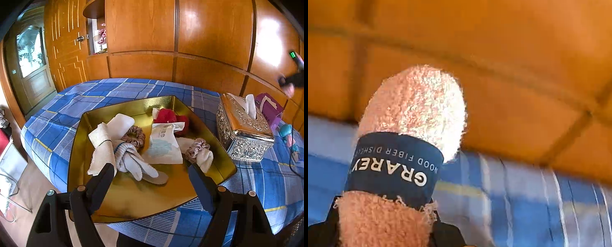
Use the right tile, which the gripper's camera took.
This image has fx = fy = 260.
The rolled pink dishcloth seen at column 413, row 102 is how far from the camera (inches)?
The rolled pink dishcloth seen at column 413, row 102 sits about 4.2in away.
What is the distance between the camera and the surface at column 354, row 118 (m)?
I'd say 0.388m.
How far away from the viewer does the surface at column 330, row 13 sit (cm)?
It's 25.5cm away.
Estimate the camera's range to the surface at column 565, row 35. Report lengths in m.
About 0.304m.
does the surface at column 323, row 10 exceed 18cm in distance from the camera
yes
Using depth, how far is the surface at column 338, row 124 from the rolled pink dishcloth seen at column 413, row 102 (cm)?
Approximately 31.3cm.
